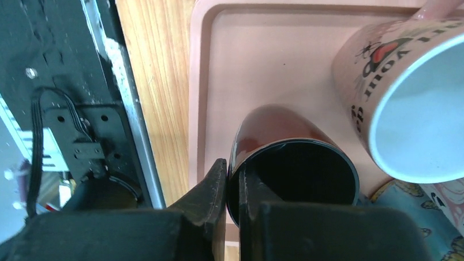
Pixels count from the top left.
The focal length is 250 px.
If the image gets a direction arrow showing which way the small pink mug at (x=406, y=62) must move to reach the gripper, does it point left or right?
Left.
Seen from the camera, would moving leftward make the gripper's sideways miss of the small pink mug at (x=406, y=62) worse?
Yes.
